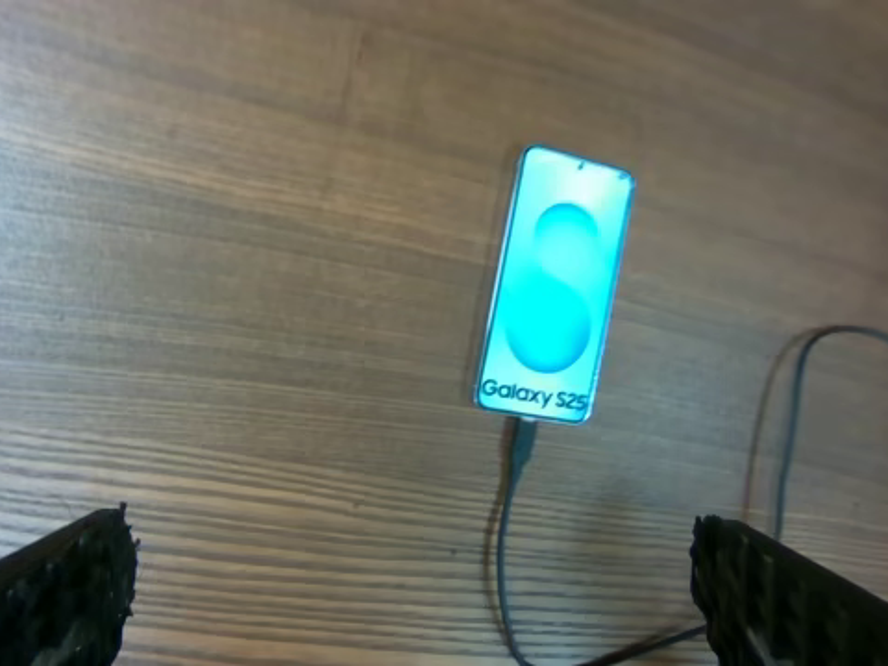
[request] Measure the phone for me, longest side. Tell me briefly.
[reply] I'd put the phone at 14.6 cm.
